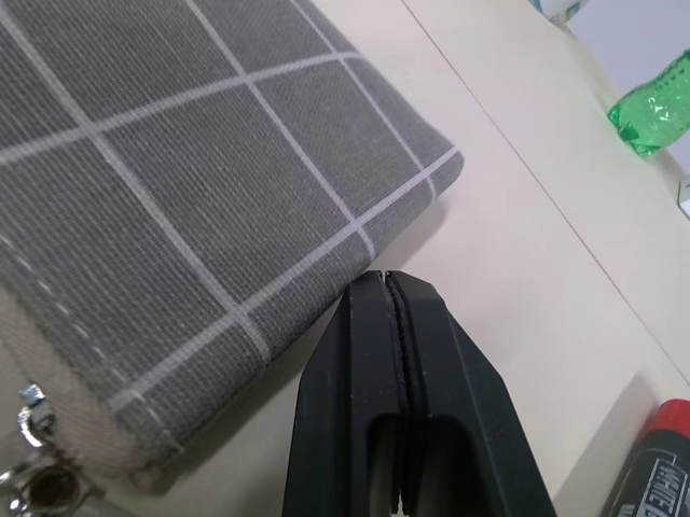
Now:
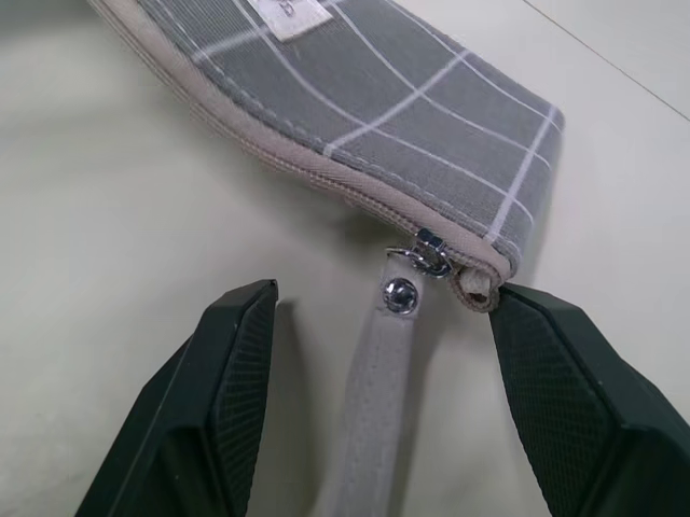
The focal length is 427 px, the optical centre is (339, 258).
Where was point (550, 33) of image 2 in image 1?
[431, 82]
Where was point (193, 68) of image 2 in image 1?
out of view
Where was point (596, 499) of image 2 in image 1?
on the gripper
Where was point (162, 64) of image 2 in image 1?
out of view
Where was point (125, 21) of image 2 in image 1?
out of view
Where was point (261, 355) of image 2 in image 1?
on the gripper
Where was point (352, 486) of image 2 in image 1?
out of view
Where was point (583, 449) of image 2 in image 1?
on the gripper
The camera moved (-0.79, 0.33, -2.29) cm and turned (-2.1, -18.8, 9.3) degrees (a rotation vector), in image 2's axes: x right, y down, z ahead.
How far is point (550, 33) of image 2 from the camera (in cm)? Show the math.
In image 1: (431, 82)
Lens distortion: small
With the camera's turn undone = (431, 82) rotated by (2.1, 18.8, -9.3) degrees = (560, 13)
Parallax in y = 13 - 33 = -20 px
Pixels from centre = 13 - 258 = -245 px
Depth = (focal length * move down - pixels from centre * move ahead) / parallax = (427 * 0.33 - (-245) * (-2.29)) / (-20) = (140.91 - 561.05) / (-20) = -420.14 / (-20) = 21.0 cm
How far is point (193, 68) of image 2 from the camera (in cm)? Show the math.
In image 1: out of view, so can't triangulate
Depth by eye ≈ 9.5 cm
